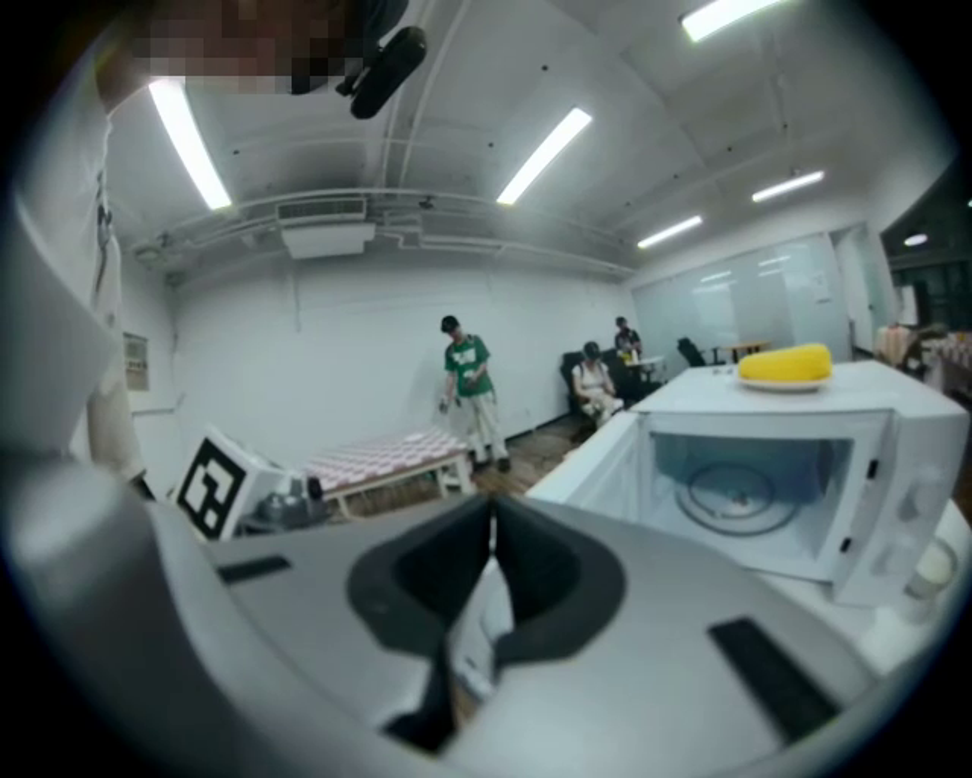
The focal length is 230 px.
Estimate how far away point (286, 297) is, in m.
2.119
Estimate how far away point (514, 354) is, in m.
3.467
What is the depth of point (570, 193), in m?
3.055
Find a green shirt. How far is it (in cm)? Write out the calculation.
Position in the image: (463, 357)
Opposite edges: (465, 338), (471, 395)
Apparent size = √((471 - 465)² + (395 - 338)²) = 57 px
Actual size ≈ 65.1 cm
Depth = focal length × actual size / apparent size = 230 × 65.1 / 57 = 262.7 cm
